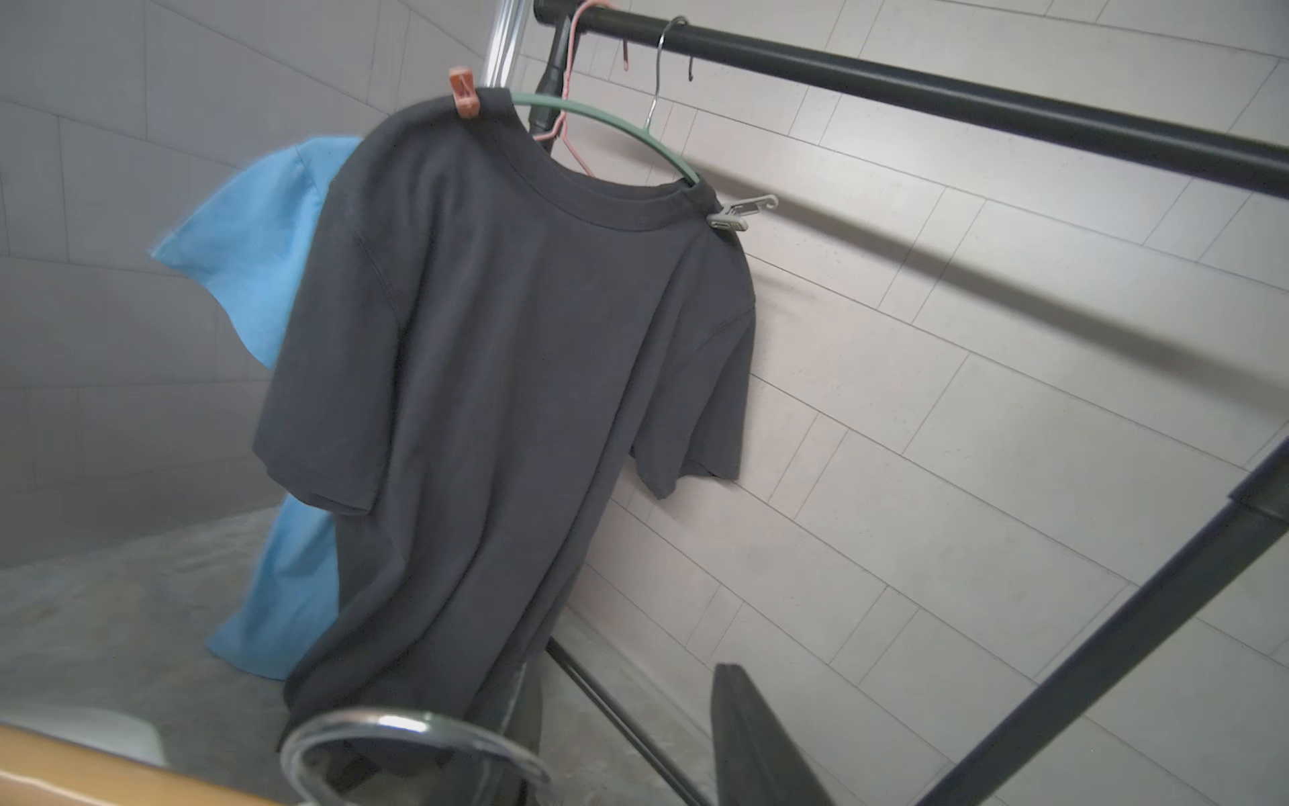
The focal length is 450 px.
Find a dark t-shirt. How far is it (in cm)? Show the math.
Position in the image: (521, 326)
Opposite edges: (489, 90), (519, 662)
Span in the image = √((519 - 489)² + (662 - 90)²) = 573 px
Physical span ≈ 50.8 cm
Depth = focal length · physical span / span in the image = 450 · 50.8 / 573 = 39.9 cm
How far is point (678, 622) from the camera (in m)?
0.658
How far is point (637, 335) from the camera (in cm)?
43.9
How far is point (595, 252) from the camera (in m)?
0.400
